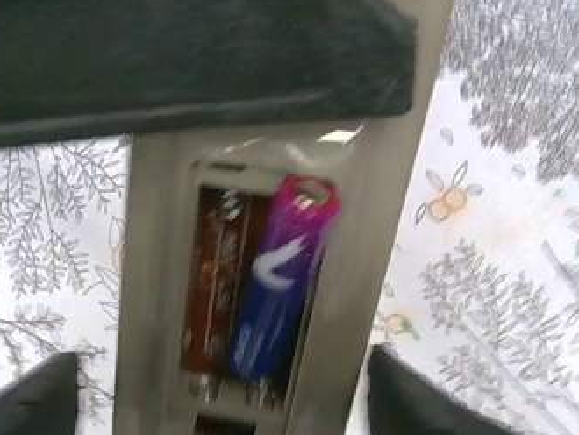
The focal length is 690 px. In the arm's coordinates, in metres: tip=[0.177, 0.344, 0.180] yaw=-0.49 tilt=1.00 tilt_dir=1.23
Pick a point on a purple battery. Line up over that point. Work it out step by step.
Purple battery: pixel (306, 202)
Where the gripper would land: (224, 368)
Offset right in the image ≈ 0.022 m
Offset up in the image ≈ 0.027 m
Image right, in the arm's axes = (cos(yaw), sin(yaw)) = (cos(-0.49), sin(-0.49)) = (0.882, -0.471)
Image up, in the arm's axes = (-sin(yaw), cos(yaw)) = (0.471, 0.882)
Move = offset right × image right + offset up × image up = 0.022 × (0.882, -0.471) + 0.027 × (0.471, 0.882) = (0.032, 0.013) m
New position = tip + move = (0.177, 0.344) + (0.032, 0.013) = (0.209, 0.357) m
Distance to move = √(0.032² + 0.013²) = 0.035 m
Lined up before moving (within 0.02 m)? 0.035 ≥ 0.02, so no
